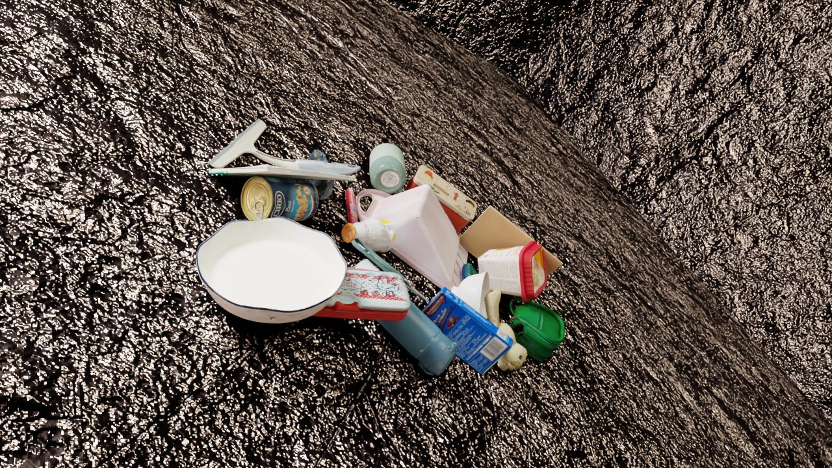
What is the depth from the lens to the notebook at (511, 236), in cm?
136.4
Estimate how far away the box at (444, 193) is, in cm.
140.8
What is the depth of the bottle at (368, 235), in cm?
111.8
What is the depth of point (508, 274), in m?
1.24
